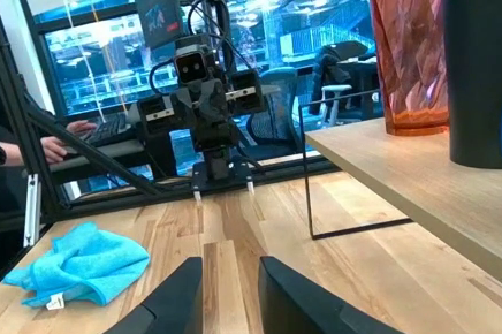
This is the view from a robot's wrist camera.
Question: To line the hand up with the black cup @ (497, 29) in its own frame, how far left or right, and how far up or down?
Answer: right 16.3 centimeters and up 7.8 centimeters

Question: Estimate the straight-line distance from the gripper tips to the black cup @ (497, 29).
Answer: around 23.1 centimeters

